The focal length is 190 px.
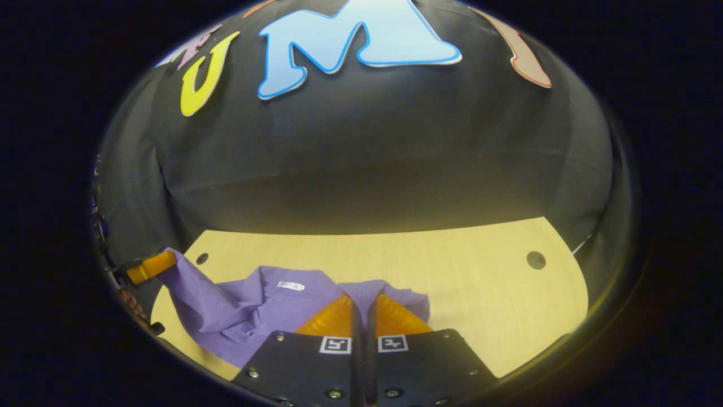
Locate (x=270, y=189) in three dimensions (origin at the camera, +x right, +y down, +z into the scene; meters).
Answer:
(-0.207, -0.047, 0.367)

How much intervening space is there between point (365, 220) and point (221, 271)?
0.40 metres

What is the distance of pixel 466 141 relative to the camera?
25.0 cm

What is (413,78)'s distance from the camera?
0.648ft

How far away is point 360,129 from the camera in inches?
10.54

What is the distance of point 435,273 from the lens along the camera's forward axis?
27.6 cm

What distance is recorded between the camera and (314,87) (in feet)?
0.76

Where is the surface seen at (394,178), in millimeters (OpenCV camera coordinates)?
(56, -60, 313)

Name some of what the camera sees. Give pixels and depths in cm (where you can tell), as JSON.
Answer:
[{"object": "small white label", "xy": [291, 285], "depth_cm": 29.3}, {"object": "garment", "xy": [237, 305]}]

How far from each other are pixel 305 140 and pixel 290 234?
272 mm

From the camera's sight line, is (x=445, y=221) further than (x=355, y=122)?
Yes

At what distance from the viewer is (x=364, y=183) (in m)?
0.33

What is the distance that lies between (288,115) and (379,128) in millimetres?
169

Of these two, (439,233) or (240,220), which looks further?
(240,220)

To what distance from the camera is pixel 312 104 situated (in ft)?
0.82

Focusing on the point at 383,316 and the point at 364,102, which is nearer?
the point at 383,316

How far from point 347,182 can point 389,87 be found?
204 millimetres

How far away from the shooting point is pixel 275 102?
0.837 feet
